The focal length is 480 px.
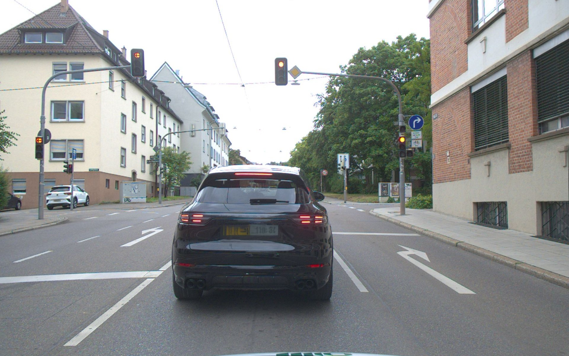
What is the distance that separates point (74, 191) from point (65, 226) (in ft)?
46.7

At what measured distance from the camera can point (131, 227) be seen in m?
16.4

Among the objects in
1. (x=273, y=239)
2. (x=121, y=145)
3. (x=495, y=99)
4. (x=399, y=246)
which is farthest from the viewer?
(x=121, y=145)

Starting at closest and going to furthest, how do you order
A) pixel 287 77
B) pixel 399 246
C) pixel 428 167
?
1. pixel 399 246
2. pixel 287 77
3. pixel 428 167

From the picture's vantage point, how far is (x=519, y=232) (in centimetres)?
1266

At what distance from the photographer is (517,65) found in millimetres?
13071

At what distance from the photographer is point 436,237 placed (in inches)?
509

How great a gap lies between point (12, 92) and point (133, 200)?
12.0 metres

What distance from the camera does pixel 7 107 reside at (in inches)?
1451

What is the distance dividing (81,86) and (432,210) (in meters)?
29.0

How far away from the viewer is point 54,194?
31.9m

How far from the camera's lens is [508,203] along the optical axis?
1372 cm

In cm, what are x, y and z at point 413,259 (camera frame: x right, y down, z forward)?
(243, 157, 938)

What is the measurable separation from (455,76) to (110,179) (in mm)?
29836

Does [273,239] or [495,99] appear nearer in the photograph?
[273,239]

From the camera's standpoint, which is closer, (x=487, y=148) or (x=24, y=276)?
(x=24, y=276)

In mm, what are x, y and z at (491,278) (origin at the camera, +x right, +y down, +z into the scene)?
(3279, 1586, 7742)

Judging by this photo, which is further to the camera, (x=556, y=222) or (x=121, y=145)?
(x=121, y=145)

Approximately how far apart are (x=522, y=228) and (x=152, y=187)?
121 ft

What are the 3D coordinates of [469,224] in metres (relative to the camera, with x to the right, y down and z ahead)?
(5.71, 1.47, 15.12)

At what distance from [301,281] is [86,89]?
3586cm

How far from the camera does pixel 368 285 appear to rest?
7.12 metres

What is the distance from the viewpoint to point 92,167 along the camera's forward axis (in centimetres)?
3678
